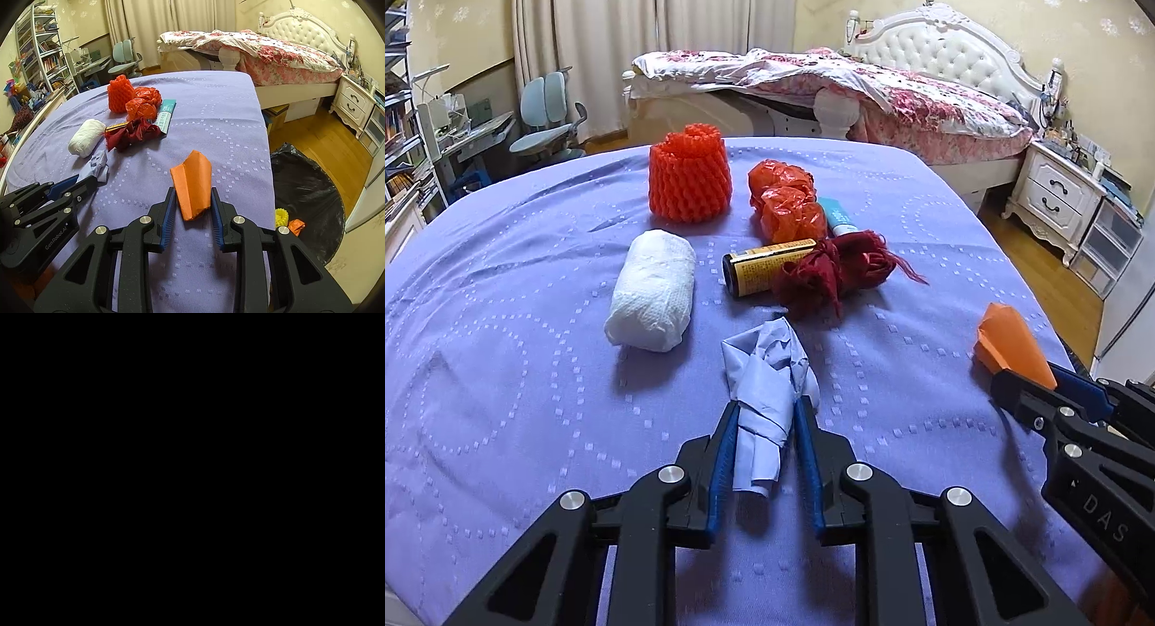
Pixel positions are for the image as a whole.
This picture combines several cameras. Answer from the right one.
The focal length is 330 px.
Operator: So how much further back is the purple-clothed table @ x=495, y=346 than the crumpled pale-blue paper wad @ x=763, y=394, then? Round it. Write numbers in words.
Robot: Three centimetres
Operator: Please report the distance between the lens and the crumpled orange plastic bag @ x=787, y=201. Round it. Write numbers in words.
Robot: Nineteen centimetres
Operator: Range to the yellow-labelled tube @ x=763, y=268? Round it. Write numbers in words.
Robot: Seventeen centimetres
